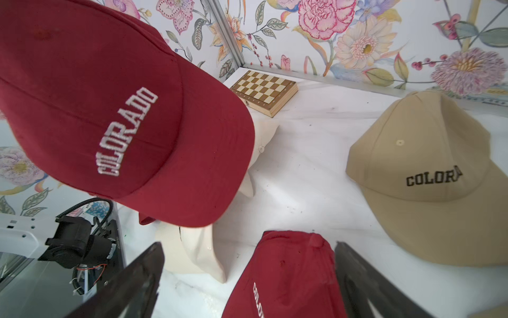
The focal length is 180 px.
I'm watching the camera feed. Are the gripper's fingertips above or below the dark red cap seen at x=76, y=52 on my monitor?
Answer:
below
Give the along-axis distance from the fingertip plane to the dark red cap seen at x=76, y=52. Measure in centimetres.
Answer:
5.2 cm
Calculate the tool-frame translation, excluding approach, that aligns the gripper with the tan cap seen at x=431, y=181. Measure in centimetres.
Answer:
right 25.0 cm, then down 5.4 cm
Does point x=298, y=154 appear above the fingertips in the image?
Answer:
yes
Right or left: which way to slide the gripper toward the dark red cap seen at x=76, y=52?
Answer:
left
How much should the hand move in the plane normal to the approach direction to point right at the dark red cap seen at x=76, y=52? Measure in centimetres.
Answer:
left 10.0 cm, then up 9.0 cm
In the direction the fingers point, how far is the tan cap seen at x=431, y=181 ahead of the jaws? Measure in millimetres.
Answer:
141 mm
